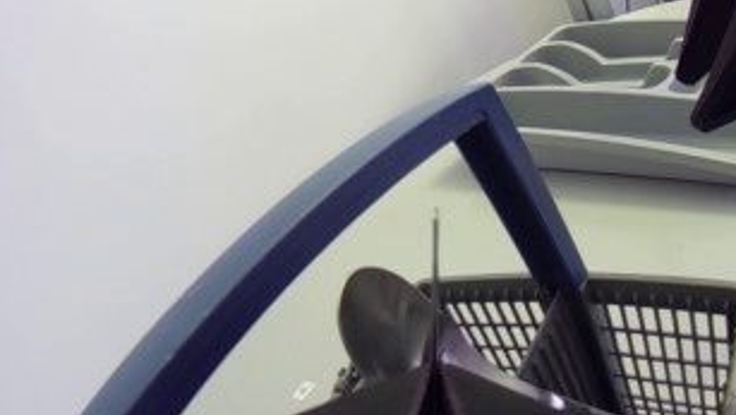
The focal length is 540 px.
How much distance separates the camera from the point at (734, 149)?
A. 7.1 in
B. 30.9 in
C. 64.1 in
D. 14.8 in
D. 14.8 in
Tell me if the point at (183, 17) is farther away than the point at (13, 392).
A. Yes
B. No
A. Yes
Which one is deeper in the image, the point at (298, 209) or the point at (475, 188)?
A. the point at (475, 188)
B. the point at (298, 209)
A. the point at (475, 188)
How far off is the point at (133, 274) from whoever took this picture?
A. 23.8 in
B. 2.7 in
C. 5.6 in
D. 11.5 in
A. 23.8 in
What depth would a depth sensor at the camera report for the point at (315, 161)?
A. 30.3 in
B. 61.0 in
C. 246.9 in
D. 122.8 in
A. 30.3 in
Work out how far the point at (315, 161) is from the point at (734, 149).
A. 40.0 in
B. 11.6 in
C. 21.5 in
C. 21.5 in
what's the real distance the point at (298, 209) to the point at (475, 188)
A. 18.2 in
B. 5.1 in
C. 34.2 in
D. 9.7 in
A. 18.2 in
